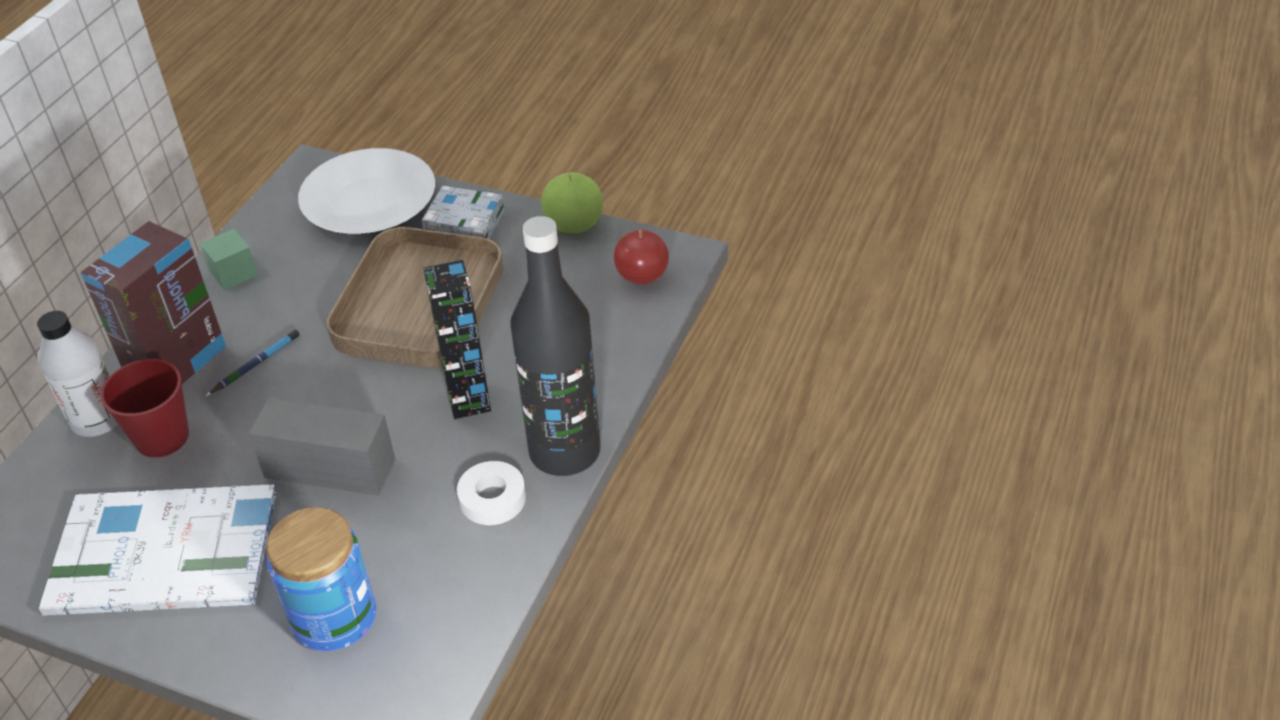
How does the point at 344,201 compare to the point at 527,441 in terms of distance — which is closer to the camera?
the point at 527,441

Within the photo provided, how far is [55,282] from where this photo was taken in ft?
5.857

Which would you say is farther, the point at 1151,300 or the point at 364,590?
the point at 1151,300

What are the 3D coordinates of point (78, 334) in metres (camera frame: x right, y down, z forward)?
(-0.579, -0.026, 1.427)

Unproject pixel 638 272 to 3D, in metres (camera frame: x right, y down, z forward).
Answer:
(-0.002, -0.101, 1.592)

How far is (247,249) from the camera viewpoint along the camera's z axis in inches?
64.31

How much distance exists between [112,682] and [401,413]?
0.891 m

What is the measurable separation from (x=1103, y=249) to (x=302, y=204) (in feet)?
5.336

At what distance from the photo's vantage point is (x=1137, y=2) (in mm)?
3293

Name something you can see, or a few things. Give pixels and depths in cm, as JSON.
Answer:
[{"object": "box", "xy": [155, 301], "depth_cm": 145.6}]

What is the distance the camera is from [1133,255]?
104.76 inches

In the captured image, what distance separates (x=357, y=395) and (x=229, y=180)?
1.576 metres

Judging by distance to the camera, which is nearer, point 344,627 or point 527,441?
point 344,627

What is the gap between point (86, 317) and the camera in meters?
1.857

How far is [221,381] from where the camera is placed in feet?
5.013

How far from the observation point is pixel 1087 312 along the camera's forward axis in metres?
2.555

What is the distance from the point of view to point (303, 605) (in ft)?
4.033

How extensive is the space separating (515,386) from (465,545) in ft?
0.718
